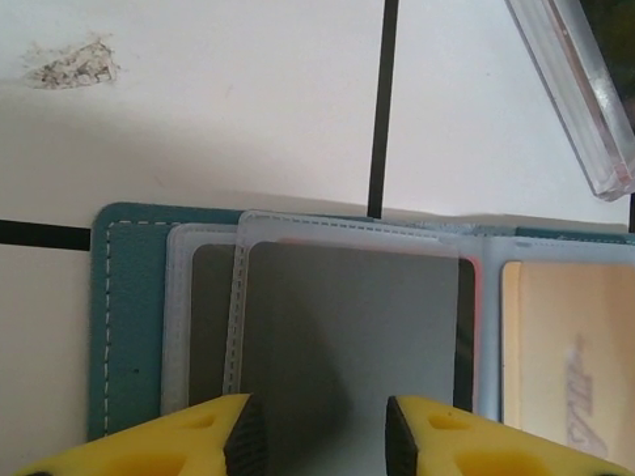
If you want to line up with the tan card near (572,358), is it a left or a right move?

Right.

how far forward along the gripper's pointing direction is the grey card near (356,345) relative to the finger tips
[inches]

About 0.6 in.

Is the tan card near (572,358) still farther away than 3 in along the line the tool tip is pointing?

Nope.

